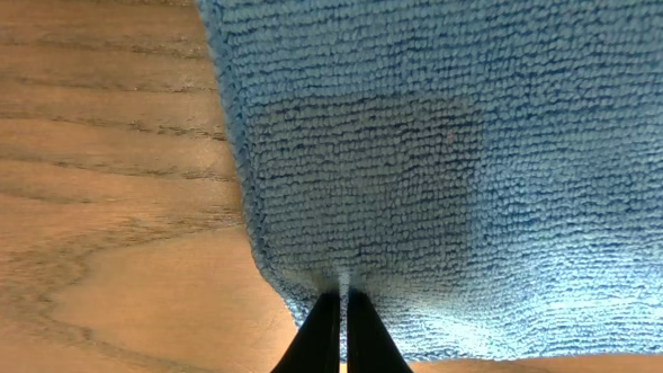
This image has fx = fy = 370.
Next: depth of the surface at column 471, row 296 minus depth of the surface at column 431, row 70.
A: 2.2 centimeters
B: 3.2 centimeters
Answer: A
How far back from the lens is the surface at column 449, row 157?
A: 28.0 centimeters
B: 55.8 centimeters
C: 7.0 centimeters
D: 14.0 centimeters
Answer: C
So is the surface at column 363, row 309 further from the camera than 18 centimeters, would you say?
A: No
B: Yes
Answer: A
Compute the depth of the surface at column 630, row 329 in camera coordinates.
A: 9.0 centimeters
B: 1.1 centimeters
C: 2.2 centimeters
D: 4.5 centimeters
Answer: A
